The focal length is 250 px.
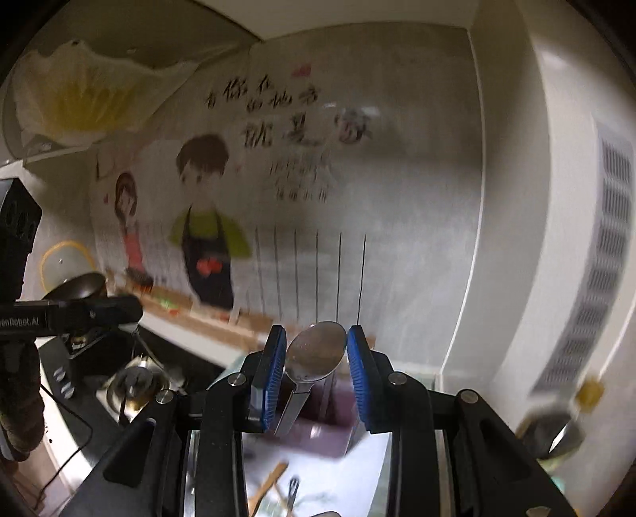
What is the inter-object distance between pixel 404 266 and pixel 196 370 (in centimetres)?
50.0

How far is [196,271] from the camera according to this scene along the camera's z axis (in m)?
0.56

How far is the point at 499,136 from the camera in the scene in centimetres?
20.9

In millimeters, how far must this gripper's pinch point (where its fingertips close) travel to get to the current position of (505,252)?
235

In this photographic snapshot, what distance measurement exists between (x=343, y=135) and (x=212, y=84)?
313 mm

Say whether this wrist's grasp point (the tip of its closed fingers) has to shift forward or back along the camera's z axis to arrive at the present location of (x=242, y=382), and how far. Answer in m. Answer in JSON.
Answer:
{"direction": "back", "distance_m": 0.054}

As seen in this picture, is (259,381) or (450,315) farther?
(450,315)

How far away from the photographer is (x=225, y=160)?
0.42 metres

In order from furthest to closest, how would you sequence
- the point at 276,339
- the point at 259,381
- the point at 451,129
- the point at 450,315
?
the point at 450,315
the point at 451,129
the point at 276,339
the point at 259,381

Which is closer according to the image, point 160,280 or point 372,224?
point 372,224

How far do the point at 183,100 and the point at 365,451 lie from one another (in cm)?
80.1

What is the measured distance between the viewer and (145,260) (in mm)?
638

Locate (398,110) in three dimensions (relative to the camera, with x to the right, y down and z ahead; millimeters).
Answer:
(121, -237, 294)

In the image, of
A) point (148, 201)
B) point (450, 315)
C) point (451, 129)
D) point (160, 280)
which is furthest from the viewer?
point (160, 280)

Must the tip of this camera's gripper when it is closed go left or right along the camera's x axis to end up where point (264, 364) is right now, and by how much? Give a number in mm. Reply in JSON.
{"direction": "left", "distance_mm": 22}

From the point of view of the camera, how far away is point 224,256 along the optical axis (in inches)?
19.87

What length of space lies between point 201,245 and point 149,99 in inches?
16.33

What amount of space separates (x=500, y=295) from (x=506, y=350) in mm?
68

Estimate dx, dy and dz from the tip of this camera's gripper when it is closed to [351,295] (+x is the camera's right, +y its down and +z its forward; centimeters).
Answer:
(5.9, 0.8, 30.5)

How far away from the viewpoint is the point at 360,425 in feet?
1.24

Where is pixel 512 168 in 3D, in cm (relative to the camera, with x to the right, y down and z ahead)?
(21.3, -11.0, 18.6)

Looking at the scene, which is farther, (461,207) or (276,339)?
(461,207)

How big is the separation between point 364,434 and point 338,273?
299mm

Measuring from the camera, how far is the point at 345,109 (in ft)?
1.05

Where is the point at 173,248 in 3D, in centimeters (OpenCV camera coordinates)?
(-37.8, -5.7, 56.2)

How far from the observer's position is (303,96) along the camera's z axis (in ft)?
1.08

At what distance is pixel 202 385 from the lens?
1.476ft
